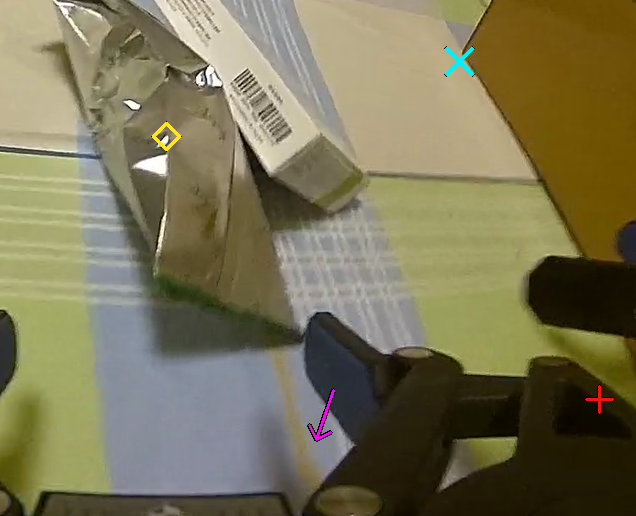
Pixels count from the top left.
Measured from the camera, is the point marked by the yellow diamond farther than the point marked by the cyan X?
no
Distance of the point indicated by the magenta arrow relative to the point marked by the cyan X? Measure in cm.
32
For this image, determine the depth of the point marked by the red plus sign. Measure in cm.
9
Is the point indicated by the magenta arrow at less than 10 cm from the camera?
no
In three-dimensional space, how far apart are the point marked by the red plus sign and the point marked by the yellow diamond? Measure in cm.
16
